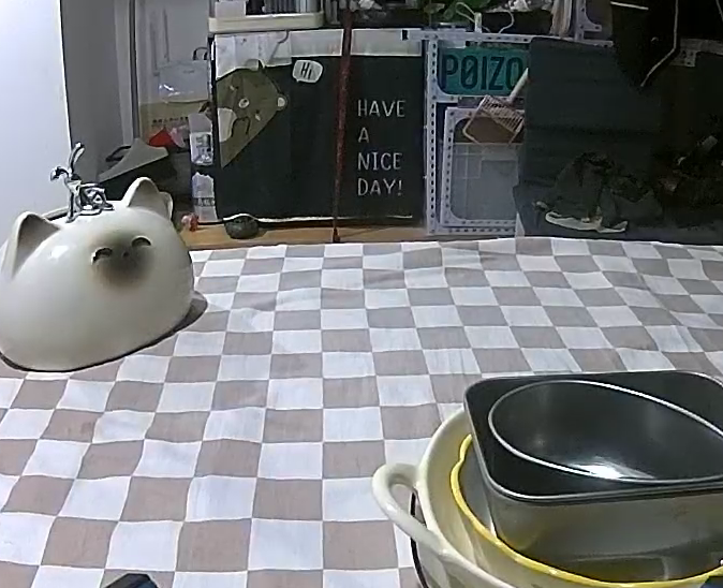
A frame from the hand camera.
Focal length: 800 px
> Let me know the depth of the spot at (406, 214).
2.41 metres.
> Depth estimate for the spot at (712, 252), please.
0.82 metres.
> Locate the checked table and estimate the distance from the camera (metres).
(237, 450), 0.49 metres
